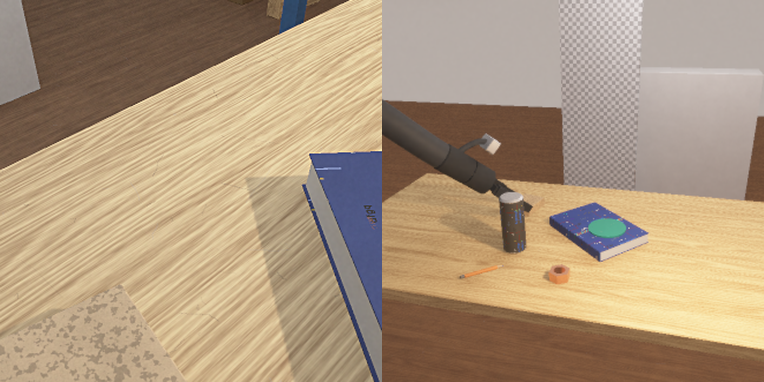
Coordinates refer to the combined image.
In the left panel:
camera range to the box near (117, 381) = 0.187 meters.
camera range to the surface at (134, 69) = 2.049 meters.
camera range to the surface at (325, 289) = 0.253 meters.
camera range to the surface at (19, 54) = 1.784 meters.
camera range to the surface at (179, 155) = 0.340 meters.
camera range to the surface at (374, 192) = 0.274 meters.
